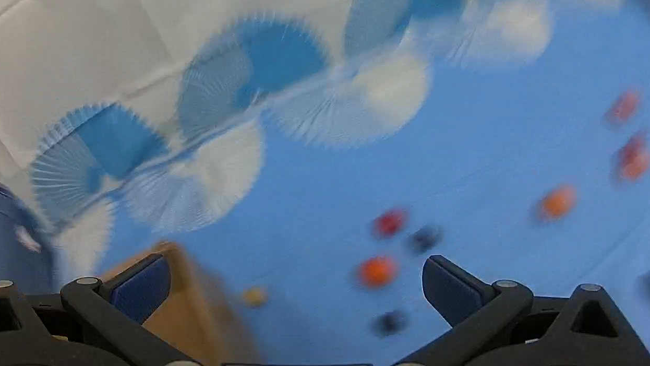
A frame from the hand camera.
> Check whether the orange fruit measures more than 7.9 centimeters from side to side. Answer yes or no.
No.
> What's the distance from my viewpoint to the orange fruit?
44.8 centimeters.
